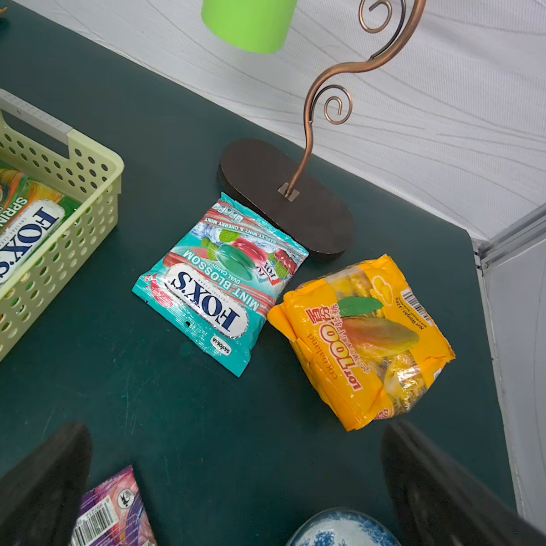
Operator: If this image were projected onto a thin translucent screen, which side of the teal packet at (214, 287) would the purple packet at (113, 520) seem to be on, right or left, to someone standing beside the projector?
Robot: left
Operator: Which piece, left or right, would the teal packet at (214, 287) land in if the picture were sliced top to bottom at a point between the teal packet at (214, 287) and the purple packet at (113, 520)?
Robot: right
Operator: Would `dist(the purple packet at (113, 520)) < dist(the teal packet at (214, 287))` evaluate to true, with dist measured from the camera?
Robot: yes
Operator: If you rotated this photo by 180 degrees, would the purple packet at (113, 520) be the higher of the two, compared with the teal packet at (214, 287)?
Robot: yes
